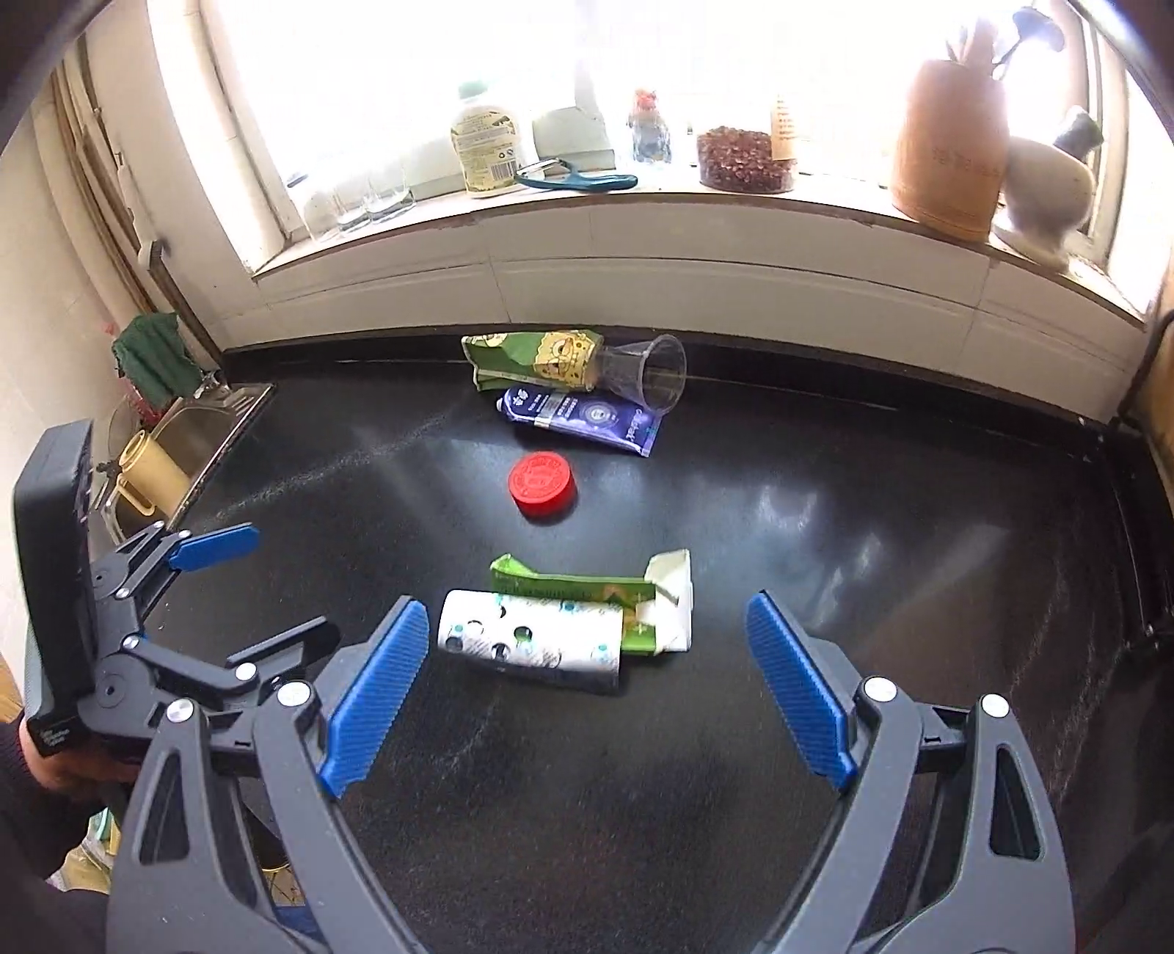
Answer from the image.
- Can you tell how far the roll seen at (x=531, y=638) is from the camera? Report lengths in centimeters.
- 24.7 cm
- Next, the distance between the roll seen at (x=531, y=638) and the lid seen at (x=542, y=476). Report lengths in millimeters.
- 135 mm
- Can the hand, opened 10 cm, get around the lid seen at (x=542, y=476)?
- yes
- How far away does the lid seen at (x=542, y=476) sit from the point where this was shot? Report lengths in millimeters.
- 344 mm
